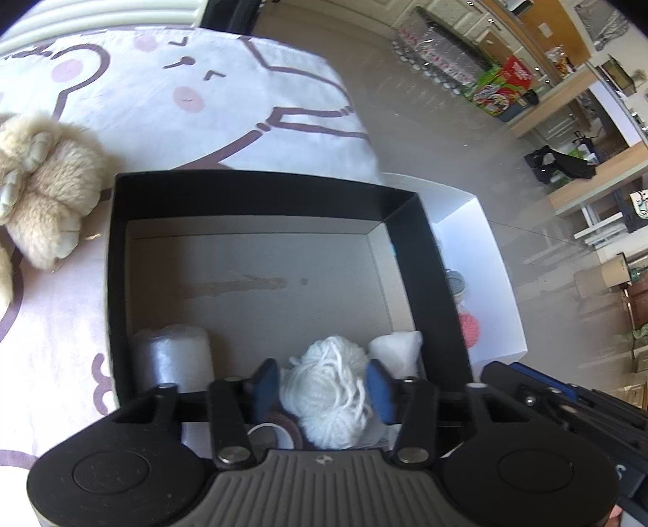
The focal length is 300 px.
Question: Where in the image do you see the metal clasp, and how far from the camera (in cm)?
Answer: I can't answer that: there isn't a metal clasp in the photo.

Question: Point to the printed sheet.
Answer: <227, 101>

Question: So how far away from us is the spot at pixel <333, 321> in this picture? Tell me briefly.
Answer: Estimated at 22.3 cm.

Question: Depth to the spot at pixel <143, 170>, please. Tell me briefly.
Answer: That's 18.8 cm.

